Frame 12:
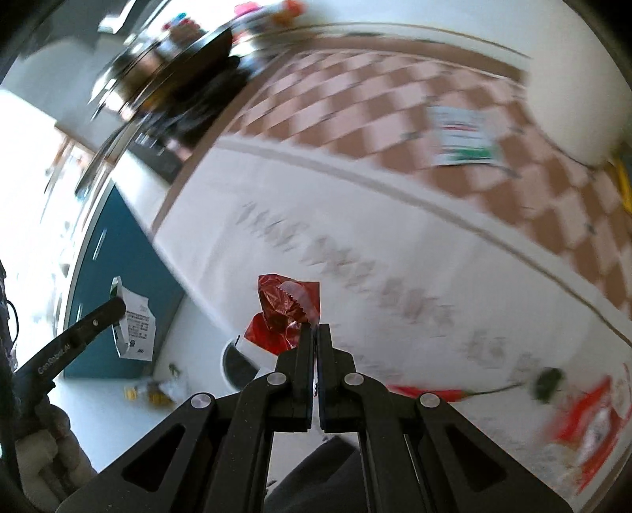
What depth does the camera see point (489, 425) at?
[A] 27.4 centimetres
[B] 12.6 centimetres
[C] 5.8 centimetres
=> [B] 12.6 centimetres
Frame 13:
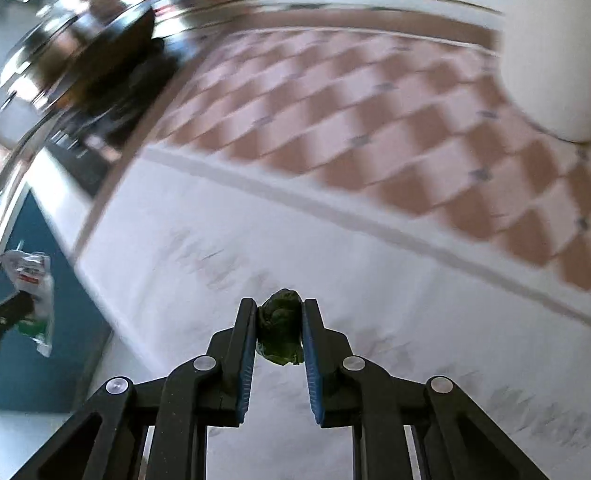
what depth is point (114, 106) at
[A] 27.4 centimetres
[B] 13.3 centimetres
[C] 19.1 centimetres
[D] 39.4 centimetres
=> [D] 39.4 centimetres
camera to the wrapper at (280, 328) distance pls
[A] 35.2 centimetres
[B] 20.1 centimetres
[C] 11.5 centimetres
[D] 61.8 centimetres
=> [C] 11.5 centimetres
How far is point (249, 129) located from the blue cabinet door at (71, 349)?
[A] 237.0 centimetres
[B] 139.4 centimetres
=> [B] 139.4 centimetres
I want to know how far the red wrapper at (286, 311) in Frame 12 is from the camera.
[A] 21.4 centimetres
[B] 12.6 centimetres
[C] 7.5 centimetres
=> [B] 12.6 centimetres
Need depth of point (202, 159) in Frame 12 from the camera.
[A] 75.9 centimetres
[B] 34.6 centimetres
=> [B] 34.6 centimetres
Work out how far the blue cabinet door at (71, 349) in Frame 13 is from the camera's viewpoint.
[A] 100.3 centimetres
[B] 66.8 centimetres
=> [A] 100.3 centimetres
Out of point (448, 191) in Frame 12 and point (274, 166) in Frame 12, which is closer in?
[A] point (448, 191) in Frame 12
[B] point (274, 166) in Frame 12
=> [A] point (448, 191) in Frame 12
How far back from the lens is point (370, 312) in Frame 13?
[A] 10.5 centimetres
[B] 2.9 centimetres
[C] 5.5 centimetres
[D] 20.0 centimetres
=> [D] 20.0 centimetres
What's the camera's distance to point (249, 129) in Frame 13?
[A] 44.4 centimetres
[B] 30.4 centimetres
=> [B] 30.4 centimetres
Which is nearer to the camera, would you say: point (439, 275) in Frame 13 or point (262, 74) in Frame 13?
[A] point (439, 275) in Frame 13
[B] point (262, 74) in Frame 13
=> [A] point (439, 275) in Frame 13
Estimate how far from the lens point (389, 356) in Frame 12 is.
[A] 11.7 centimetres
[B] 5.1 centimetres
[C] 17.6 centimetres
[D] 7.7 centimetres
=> [C] 17.6 centimetres
